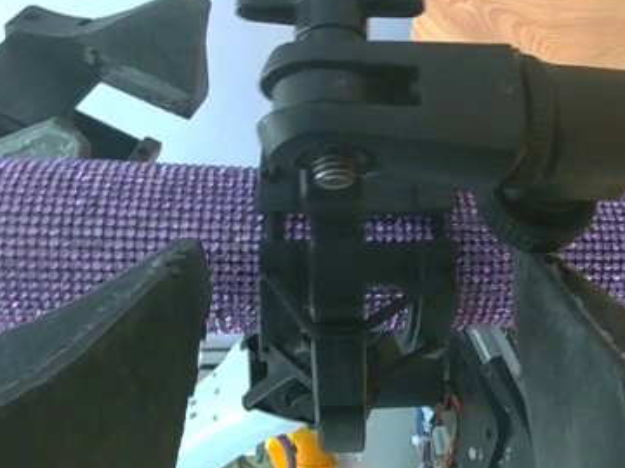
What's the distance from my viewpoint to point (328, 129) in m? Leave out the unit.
0.098
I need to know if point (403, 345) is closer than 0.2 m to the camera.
yes
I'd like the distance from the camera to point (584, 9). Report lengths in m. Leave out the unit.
0.388
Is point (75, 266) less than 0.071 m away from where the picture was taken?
no
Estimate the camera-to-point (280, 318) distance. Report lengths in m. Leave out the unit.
0.156
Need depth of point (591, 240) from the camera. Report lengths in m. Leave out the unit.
0.166
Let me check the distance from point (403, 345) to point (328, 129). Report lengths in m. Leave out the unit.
0.080
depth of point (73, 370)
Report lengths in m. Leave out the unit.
0.091
